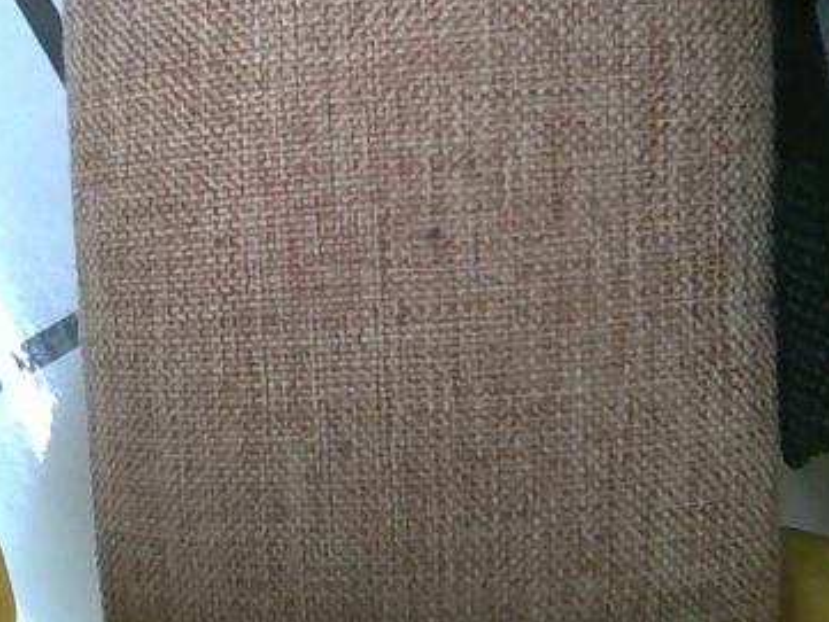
- in-plane offset from the gripper axis to the pencil case at (414, 148): right 0.004 meters / up 0.047 meters
